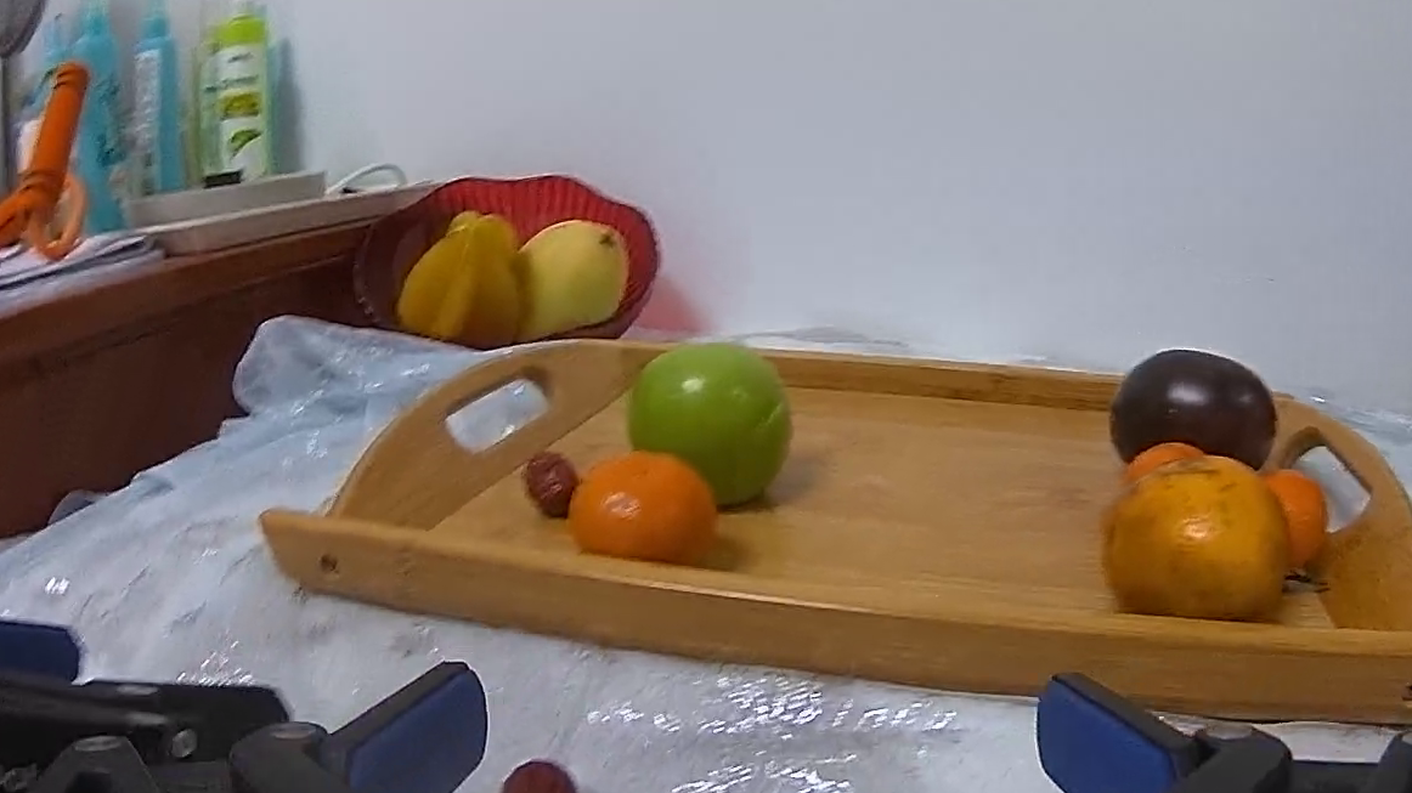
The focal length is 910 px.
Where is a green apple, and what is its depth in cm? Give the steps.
Position in the image: (711, 408)
Edge pixels: (645, 366), (784, 460)
Size in the image = √((784 - 645)² + (460 - 366)²) = 168 px
Real size ≈ 5.9 cm
Depth = focal length · real size / size in the image = 910 · 5.9 / 168 = 32.0 cm
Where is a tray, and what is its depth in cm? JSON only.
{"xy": [920, 539], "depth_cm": 29.8}
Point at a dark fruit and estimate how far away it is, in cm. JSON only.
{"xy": [1184, 397], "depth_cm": 29.9}
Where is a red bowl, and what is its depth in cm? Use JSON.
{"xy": [569, 194], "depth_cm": 69.4}
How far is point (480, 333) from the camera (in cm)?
54.9
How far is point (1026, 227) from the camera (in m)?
0.665
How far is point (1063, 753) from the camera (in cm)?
12.1
